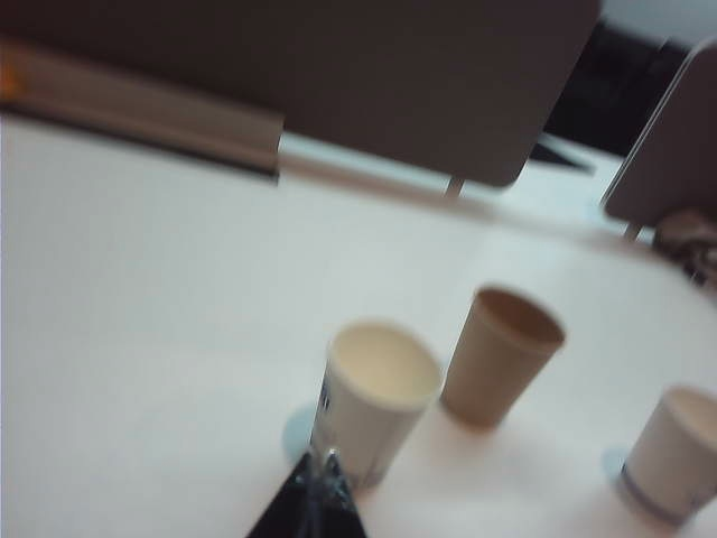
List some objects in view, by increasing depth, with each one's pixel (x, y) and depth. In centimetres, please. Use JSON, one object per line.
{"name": "white paper cup", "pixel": [379, 378], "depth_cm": 34.5}
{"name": "brown paper cup", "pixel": [506, 337], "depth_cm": 35.5}
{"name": "white paper cup", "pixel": [670, 469], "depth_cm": 36.0}
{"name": "gray desk divider panel", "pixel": [465, 89], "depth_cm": 78.6}
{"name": "gray desk divider panel", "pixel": [672, 165], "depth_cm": 93.0}

